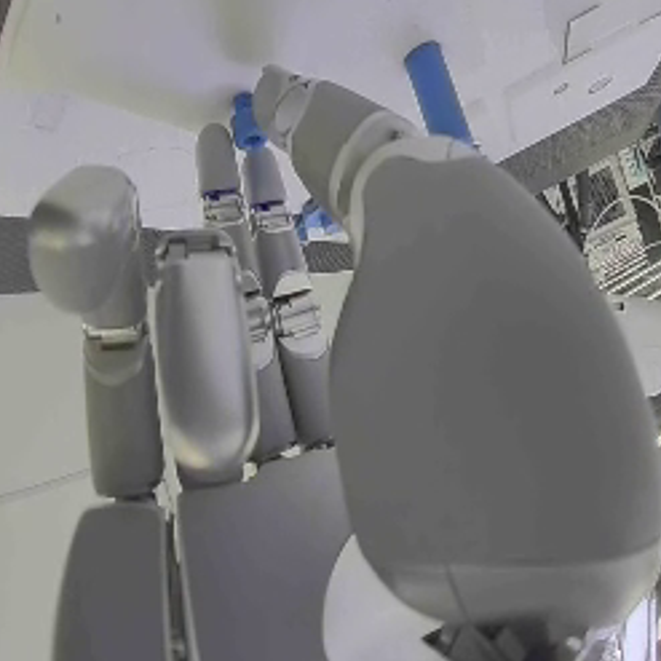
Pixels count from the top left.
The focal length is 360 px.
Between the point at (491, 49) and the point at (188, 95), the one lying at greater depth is the point at (491, 49).
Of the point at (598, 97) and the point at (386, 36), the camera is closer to the point at (386, 36).
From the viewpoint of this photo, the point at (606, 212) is 79.8 inches away.
